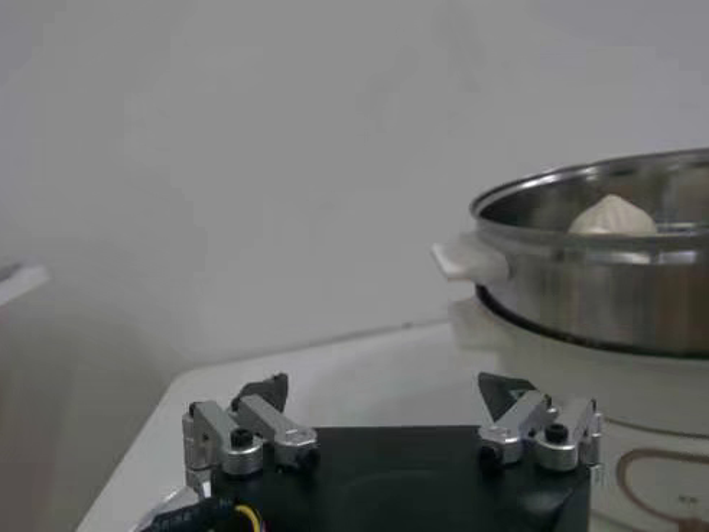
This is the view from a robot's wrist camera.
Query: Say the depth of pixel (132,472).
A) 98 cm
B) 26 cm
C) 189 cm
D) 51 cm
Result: D
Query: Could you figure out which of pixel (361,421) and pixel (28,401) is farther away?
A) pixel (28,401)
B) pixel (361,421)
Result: A
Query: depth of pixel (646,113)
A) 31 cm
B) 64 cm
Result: B
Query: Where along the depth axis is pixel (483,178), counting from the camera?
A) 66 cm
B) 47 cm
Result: A
